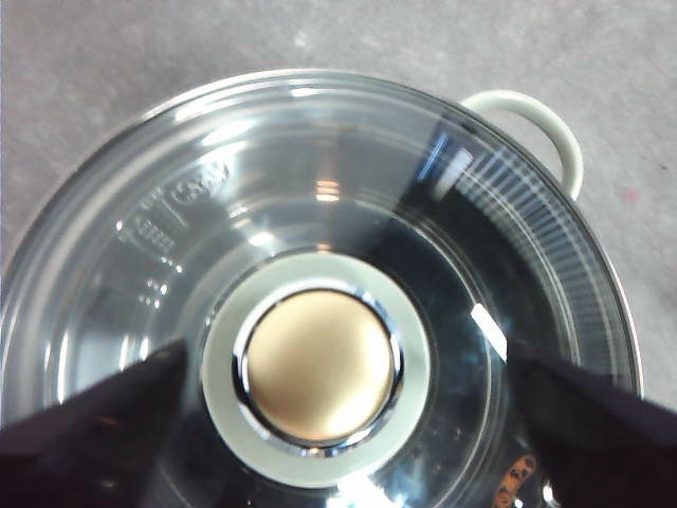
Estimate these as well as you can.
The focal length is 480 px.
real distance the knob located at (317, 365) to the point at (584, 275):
124 mm
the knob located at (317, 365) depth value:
132 mm
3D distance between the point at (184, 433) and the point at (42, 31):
338 mm
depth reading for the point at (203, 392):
149 mm
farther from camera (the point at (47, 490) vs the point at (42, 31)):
the point at (42, 31)
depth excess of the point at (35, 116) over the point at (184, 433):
169 mm
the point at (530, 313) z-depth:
212 mm
